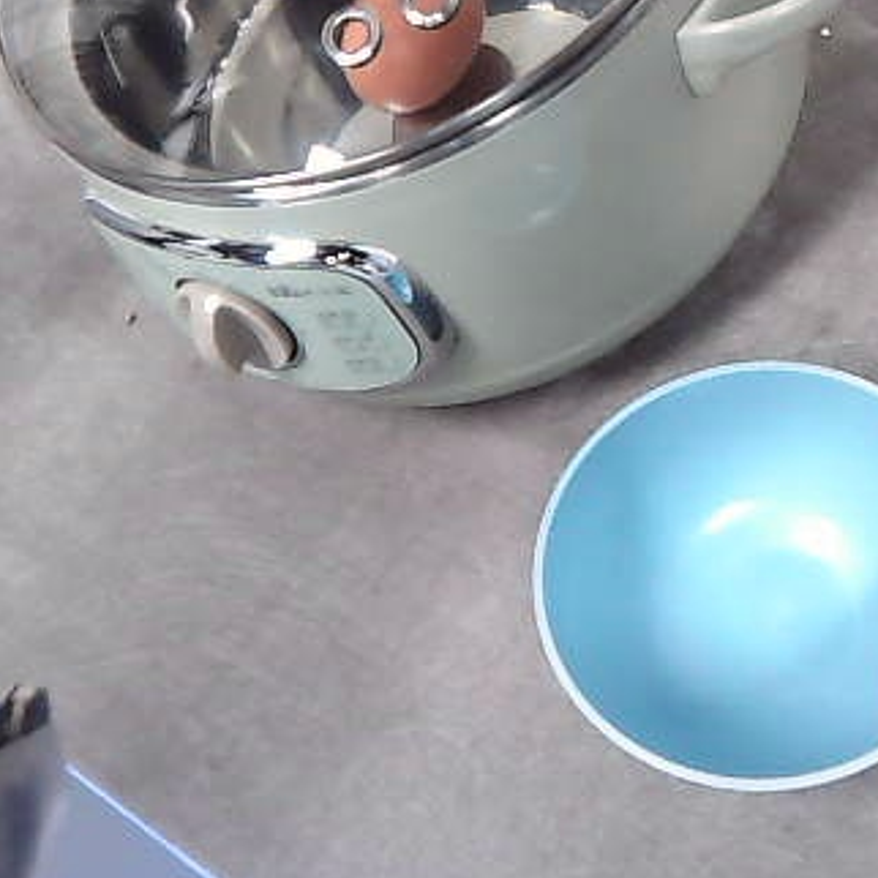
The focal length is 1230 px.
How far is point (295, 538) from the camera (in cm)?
44.1
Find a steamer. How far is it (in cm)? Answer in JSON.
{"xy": [500, 219], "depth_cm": 33.2}
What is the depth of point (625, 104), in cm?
32.3
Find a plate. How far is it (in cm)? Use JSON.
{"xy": [767, 573], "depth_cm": 37.4}
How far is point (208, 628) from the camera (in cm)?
43.6
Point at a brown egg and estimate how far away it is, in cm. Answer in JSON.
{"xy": [418, 34], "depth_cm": 40.0}
